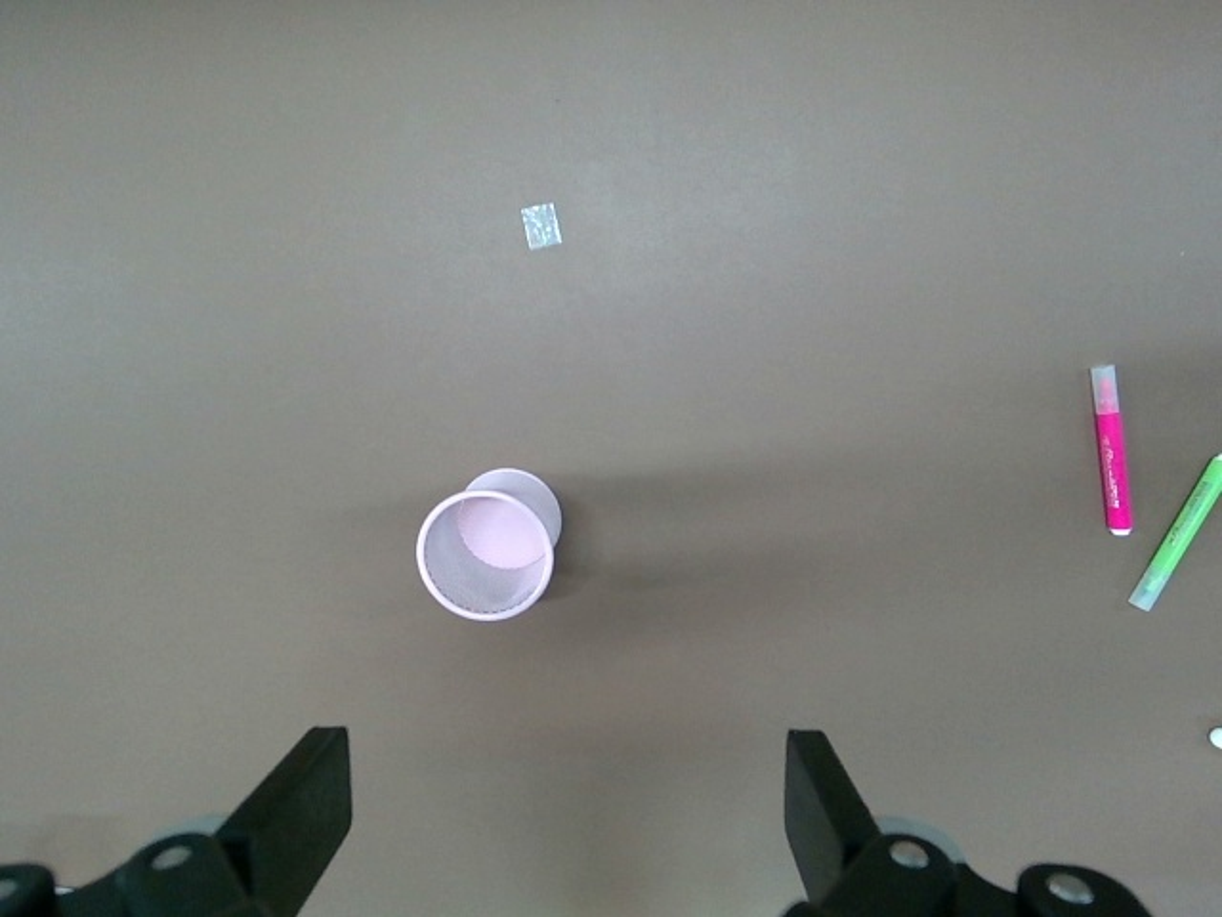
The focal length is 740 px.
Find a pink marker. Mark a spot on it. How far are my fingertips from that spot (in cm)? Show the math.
Where the fingertips would meet: at (570, 746), depth ≈ 16.4 cm
Pink marker: at (1110, 428), depth ≈ 54.9 cm
Forward = object depth − fingertip depth = 54.9 − 16.4 = 38.5 cm
Right of the fingertips ≈ 38.0 cm
Down from the fingertips ≈ -9.1 cm
Straight-line distance = √(forward² + right² + down²) = √(38.5² + 38.0² + (-9.1)²) = 54.9 cm
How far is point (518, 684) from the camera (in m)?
0.610
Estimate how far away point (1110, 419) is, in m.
0.548
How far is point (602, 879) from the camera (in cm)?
64.4
